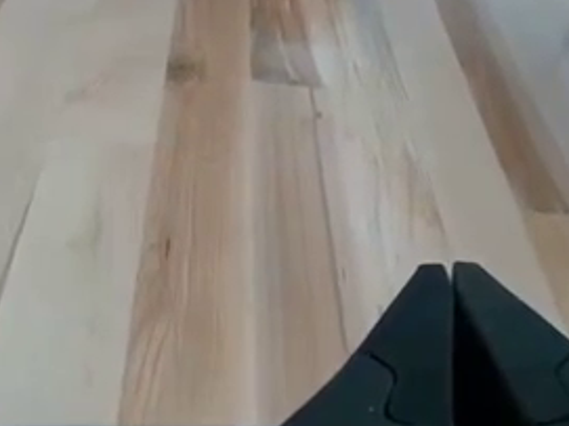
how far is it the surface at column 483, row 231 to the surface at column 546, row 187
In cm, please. 5.8 cm.
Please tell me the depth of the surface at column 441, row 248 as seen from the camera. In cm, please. 30.1 cm.
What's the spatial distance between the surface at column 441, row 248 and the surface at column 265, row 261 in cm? 8.0 cm.
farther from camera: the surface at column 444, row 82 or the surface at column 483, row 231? The surface at column 444, row 82.
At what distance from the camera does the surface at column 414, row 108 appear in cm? 37.5 cm.
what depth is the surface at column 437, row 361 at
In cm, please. 7.1 cm.
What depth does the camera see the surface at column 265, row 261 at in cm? 28.2 cm.
